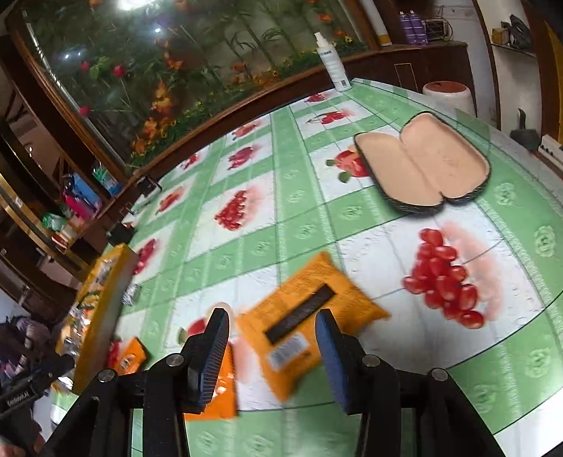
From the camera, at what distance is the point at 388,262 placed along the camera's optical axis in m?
0.178

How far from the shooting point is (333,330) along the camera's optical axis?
0.093m

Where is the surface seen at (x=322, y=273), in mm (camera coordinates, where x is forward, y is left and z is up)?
(179, -31, -34)

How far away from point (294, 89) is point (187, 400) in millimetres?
1383

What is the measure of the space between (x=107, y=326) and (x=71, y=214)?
6.823 feet

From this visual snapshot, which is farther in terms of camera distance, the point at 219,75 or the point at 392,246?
the point at 219,75

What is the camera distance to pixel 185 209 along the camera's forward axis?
0.443m

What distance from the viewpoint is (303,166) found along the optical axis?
1.121 ft

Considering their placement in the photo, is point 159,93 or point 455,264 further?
point 159,93

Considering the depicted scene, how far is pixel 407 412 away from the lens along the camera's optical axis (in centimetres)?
9.8

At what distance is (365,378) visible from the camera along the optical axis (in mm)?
65

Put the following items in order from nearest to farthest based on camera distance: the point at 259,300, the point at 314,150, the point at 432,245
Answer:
the point at 432,245 → the point at 259,300 → the point at 314,150

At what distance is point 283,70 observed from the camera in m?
1.140

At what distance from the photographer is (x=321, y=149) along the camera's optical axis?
0.355 m

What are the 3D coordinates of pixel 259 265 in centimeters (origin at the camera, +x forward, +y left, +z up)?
(24.3, 2.2, -3.7)

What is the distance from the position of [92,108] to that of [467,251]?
1838 mm

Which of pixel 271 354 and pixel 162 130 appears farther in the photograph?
pixel 162 130

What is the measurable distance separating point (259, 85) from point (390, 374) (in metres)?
1.424

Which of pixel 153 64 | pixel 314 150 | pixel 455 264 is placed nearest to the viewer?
pixel 455 264

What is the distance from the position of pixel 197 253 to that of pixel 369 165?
24.1cm

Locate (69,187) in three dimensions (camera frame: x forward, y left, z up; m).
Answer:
(1.359, 1.708, 0.395)

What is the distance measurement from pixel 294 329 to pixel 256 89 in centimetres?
136.1

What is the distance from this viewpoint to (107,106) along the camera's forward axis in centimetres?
108.3
